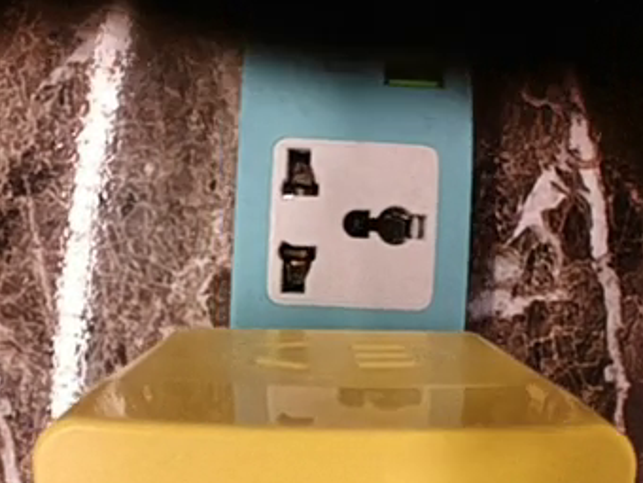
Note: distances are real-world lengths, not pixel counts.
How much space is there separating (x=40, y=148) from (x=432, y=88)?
0.102 meters

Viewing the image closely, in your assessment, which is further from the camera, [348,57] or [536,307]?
[536,307]

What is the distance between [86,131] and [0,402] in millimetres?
77

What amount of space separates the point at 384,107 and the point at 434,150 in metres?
0.013

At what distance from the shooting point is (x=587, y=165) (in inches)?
6.41

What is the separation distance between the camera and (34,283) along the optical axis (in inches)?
6.32

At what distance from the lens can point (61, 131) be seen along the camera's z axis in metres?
0.161

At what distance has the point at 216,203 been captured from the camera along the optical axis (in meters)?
0.161

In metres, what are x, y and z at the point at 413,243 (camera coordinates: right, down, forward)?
(0.019, 0.000, 0.131)

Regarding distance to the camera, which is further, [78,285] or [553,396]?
[78,285]

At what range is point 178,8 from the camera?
0.162 meters

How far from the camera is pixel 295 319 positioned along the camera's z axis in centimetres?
13.1

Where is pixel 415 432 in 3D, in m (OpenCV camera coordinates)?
(0.008, 0.017, 0.054)

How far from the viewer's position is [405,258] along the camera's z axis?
13.1 centimetres

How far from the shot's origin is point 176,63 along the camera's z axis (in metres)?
0.162

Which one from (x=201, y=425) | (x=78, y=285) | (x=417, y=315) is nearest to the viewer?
(x=201, y=425)

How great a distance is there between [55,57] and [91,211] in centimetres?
4.4

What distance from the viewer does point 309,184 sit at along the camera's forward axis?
13.1 cm

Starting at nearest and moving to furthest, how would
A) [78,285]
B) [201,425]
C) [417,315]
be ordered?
[201,425]
[417,315]
[78,285]

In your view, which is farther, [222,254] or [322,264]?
[222,254]

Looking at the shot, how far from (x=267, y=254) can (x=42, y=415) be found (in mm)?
83

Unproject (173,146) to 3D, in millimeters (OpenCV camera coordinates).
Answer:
(-38, -24, 161)
